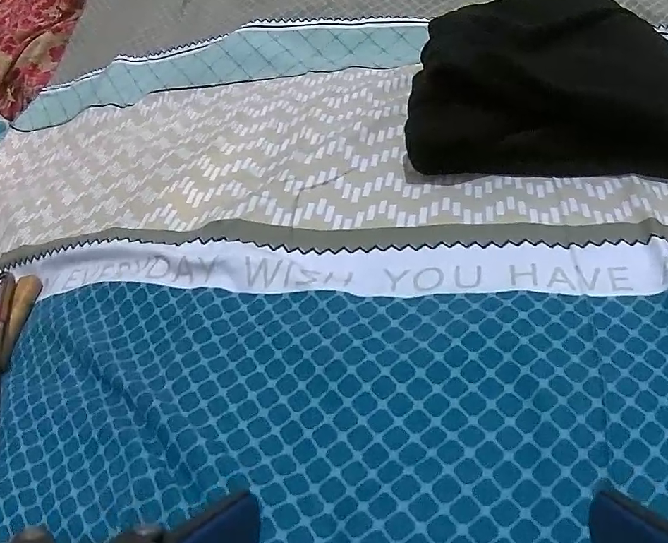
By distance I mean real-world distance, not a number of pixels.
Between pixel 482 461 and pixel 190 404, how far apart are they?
13.9 centimetres

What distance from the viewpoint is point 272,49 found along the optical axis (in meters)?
0.556

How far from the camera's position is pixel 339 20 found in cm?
55.3

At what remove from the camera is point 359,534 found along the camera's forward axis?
179mm

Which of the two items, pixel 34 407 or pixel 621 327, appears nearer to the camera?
pixel 621 327

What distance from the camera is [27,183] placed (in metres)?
0.510

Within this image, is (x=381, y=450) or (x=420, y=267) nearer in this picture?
(x=381, y=450)

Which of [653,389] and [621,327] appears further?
[621,327]

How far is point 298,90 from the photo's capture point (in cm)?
49.3

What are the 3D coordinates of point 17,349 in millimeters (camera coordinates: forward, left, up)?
(317, 224, -41)

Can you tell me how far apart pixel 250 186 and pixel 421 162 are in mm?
120

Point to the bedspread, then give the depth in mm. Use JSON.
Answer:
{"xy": [418, 382], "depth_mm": 226}

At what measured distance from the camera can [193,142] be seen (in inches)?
17.87

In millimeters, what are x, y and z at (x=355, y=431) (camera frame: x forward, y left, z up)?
(214, -8, -67)

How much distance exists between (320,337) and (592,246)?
0.157 metres

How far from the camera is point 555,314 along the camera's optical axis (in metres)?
0.236

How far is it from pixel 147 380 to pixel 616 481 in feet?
0.745

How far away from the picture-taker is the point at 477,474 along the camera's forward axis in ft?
0.611
